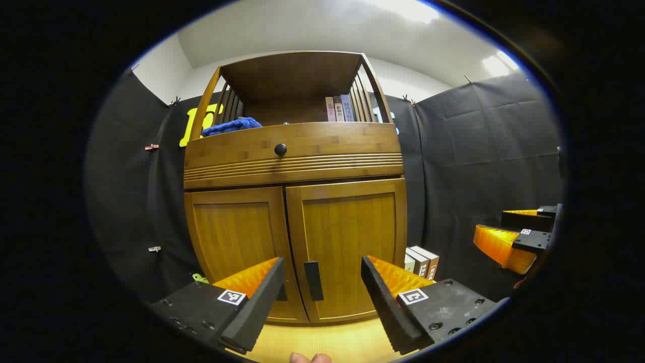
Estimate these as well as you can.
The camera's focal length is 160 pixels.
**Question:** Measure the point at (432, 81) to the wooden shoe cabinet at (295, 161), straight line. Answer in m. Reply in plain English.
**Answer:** The 3D distance between the point at (432, 81) and the wooden shoe cabinet at (295, 161) comes to 1.971 m.

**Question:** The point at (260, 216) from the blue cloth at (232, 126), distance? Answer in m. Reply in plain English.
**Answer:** The 3D distance between the point at (260, 216) and the blue cloth at (232, 126) comes to 0.286 m.

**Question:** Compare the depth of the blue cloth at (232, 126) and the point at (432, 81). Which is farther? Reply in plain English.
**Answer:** Between the blue cloth at (232, 126) and the point at (432, 81), the one lying at greater depth is the point at (432, 81).

